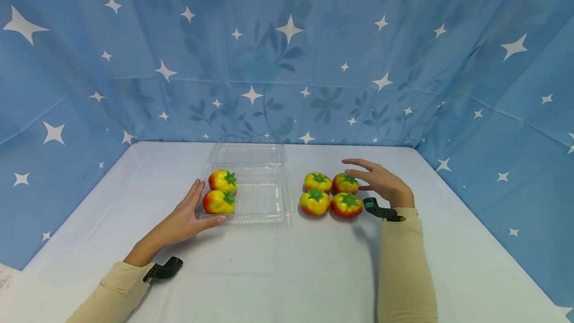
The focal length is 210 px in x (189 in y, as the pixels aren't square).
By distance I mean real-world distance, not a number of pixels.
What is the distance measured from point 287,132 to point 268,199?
286mm

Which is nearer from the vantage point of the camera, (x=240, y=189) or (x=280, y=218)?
(x=280, y=218)

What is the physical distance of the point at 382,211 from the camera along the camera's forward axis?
0.418 metres

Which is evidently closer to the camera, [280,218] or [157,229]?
[157,229]

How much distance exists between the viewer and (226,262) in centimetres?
42.4

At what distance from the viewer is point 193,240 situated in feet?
1.499

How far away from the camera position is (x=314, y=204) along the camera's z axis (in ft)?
1.617

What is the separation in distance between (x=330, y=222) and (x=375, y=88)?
448mm

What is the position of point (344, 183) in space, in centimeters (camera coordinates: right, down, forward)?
(15.7, 6.4, 53.9)

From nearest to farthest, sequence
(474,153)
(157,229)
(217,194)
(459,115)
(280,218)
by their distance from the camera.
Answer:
(157,229) → (217,194) → (280,218) → (474,153) → (459,115)

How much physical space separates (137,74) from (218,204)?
45.1cm

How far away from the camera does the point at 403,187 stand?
427 millimetres

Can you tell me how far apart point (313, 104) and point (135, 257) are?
58.9 centimetres

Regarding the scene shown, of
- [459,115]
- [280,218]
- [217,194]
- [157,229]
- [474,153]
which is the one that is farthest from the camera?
[459,115]

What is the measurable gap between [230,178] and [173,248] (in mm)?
202

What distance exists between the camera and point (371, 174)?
0.468m

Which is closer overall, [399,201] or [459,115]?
[399,201]

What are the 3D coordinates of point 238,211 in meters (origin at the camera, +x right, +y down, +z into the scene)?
(-0.112, 0.139, 0.533)

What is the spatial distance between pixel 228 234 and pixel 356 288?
0.935 ft

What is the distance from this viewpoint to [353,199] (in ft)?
1.649

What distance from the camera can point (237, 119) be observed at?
68.0cm

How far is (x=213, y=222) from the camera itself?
1.412 feet

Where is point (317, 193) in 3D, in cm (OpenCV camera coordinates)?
(8.3, 8.5, 50.9)
